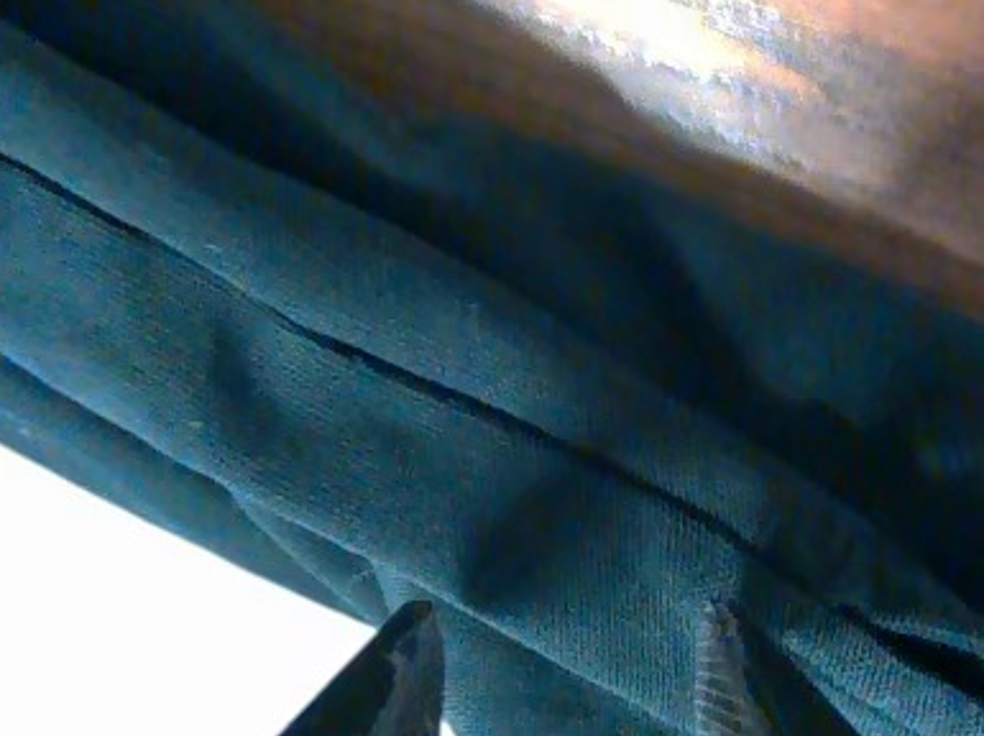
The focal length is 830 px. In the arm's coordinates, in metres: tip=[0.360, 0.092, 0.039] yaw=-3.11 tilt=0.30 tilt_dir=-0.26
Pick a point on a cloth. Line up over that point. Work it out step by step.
Cloth: at (399, 351)
Where the gripper would land: (609, 579)
Offset right in the picture ≈ -0.031 m
Offset up in the picture ≈ 0.027 m
Picture right, in the arm's axes = (cos(yaw), sin(yaw)) = (cos(-3.11), sin(-3.11)) = (-1.000, -0.032)
Picture up, in the arm's axes = (-sin(yaw), cos(yaw)) = (0.032, -1.000)
Move = offset right * picture right + offset up * picture up = -0.031 * (-1.000, -0.032) + 0.027 * (0.032, -1.000) = (0.032, -0.026) m
New position = tip + move = (0.360, 0.092) + (0.032, -0.026) = (0.392, 0.066) m
Length of the move = sqrt(0.032^2 + (-0.026)^2) = 0.041 m
Lined up to begin with (within 0.02 m)? 0.041 >= 0.02, so no
